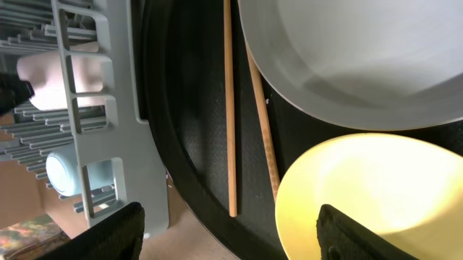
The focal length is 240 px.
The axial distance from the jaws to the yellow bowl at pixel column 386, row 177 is 0.055 metres.
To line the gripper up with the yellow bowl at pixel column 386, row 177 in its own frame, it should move 0.103 metres to the right and 0.021 metres down.
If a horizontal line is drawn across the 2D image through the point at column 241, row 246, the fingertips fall above it.
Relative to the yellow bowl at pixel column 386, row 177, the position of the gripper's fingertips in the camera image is lower.
